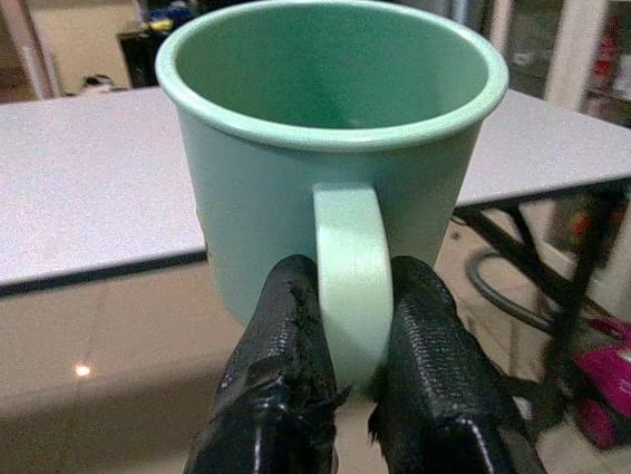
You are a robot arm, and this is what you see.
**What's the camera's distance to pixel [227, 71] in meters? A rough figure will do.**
around 0.12 m

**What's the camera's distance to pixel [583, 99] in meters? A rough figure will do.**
around 1.13 m

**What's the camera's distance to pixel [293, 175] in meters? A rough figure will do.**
around 0.09 m

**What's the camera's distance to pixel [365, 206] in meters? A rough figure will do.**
around 0.08 m

